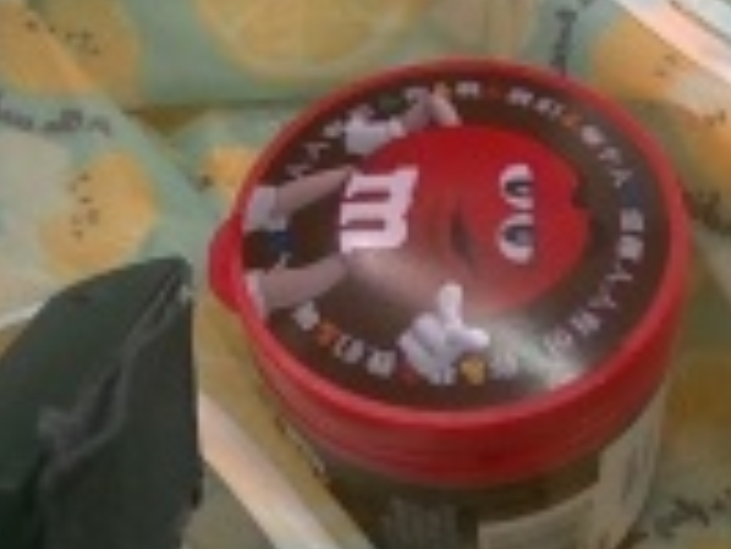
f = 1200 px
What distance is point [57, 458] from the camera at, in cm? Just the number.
7.4

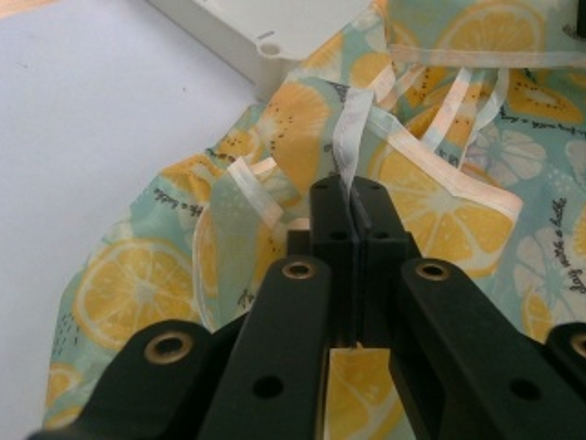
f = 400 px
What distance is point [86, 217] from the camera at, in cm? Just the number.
21.6

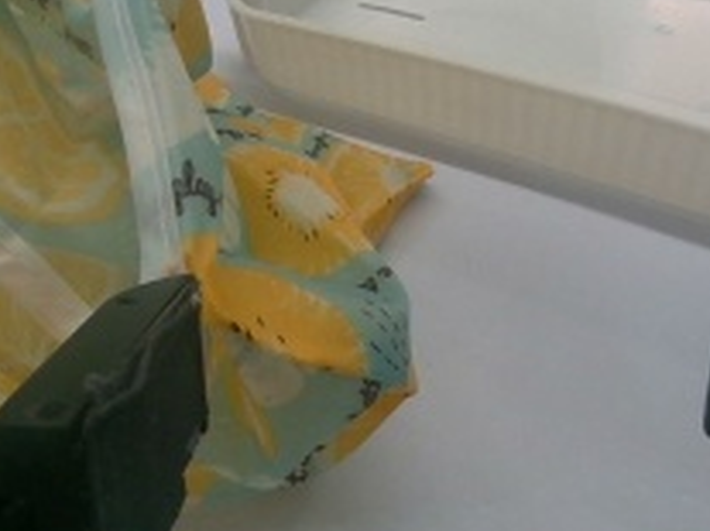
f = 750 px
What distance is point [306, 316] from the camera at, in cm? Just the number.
13.5

